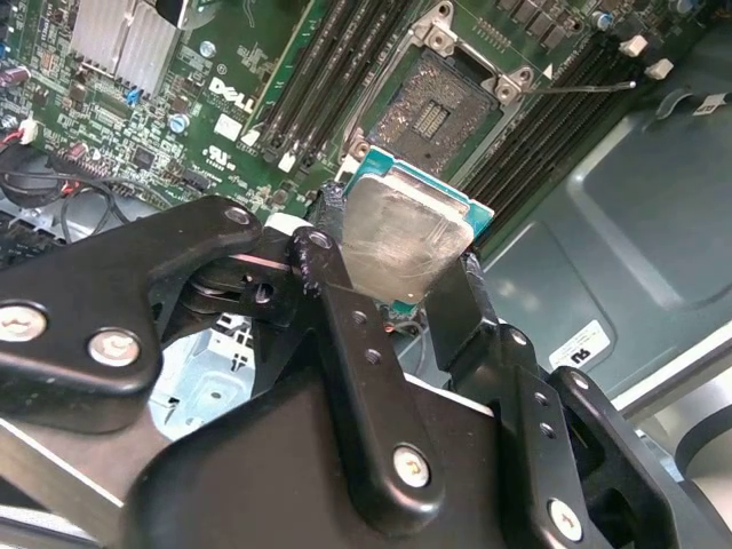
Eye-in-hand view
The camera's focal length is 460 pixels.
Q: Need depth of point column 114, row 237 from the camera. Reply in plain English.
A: It's about 7.9 cm away.
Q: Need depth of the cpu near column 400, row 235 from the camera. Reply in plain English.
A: It's about 14.4 cm away.
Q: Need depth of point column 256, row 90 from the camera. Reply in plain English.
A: It's about 25.0 cm away.
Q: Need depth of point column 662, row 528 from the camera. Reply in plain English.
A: It's about 8.0 cm away.
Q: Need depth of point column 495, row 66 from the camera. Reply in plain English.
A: It's about 23.8 cm away.
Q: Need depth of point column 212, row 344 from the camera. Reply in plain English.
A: It's about 25.4 cm away.
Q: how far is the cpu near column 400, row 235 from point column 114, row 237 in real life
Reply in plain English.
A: Roughly 8.6 cm in a straight line.
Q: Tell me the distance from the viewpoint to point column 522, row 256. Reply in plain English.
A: 28.2 cm.
